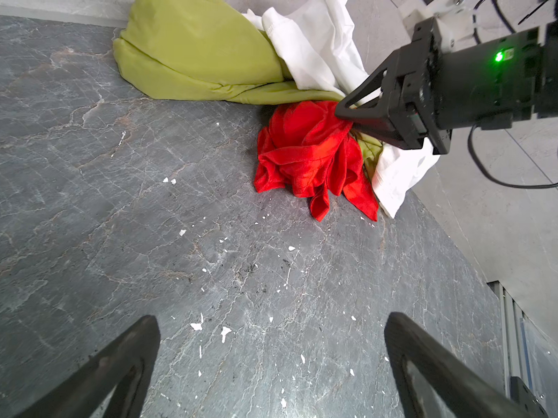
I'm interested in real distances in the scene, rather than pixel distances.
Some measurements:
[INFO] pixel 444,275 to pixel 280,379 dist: 37.3 centimeters
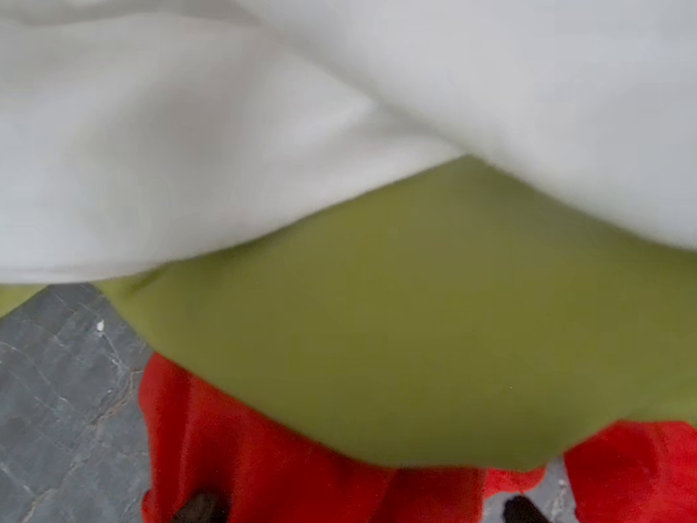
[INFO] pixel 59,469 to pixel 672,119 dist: 25.2 centimeters
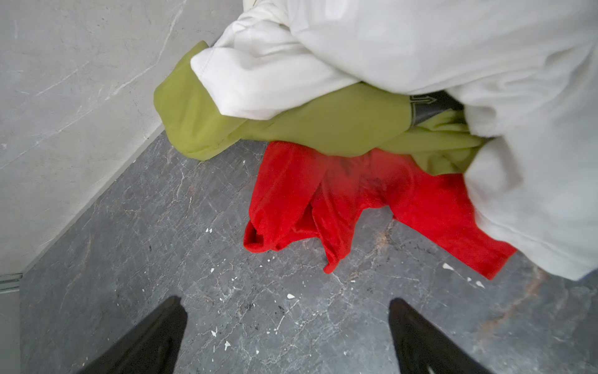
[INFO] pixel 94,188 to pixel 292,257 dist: 47.8 centimeters
